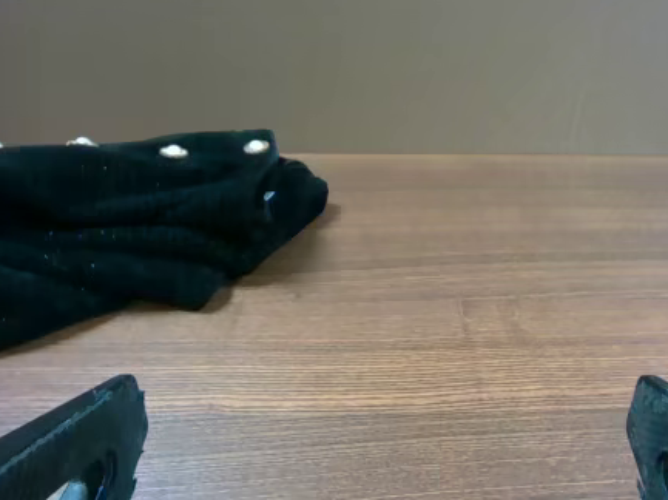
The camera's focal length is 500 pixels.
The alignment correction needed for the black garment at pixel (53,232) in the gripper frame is 23 centimeters to the left and 8 centimeters down.
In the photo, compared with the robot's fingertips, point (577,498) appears lower.
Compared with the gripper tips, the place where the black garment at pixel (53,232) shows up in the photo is higher.
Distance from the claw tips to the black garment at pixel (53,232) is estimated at 34 centimeters.
